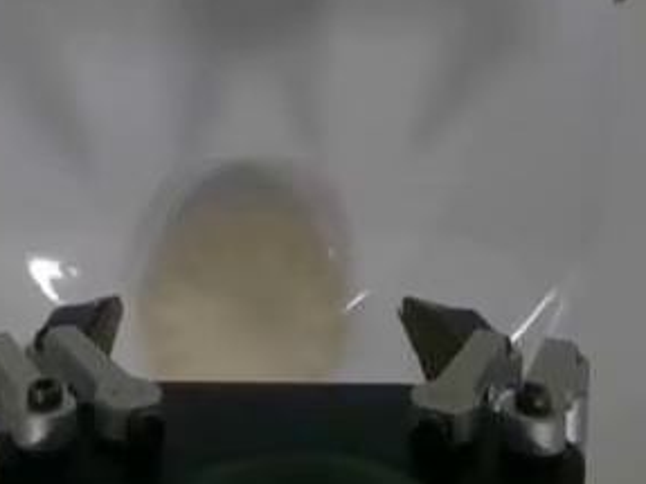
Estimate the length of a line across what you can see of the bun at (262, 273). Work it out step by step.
Real span ≈ 8.0 cm
Endpoints: (145, 273), (345, 273)
Apparent span = 345 - 145 = 200 px
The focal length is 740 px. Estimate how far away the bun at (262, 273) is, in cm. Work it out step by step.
Distance = focal length · real span / apparent span = 740 · 8.0 / 200 = 29.6 cm
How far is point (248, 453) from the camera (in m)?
0.143
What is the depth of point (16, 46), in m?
0.282
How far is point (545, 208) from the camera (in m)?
0.304
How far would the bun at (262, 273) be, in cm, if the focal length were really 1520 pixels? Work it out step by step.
Distance = focal length · real span / apparent span = 1520 · 8.0 / 200 = 60.8 cm
